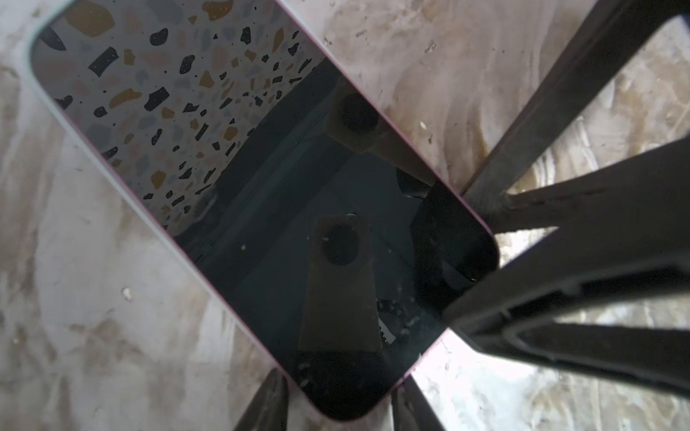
Input: Camera-to-spot at (55, 279) range? I need it in cm. Number only.
Output: 9.3
Input: depth from camera for the phone located at (249, 153)
I need it in cm. Number only.
Output: 9.7
Input: Now find how far the phone located at (249, 153) is from the spot at (244, 117). I need it in cm. Number only.
Output: 1.2
Input: how far away is the spot at (58, 286) from the camera in this shot
I need it in cm. Number only.
Output: 9.3
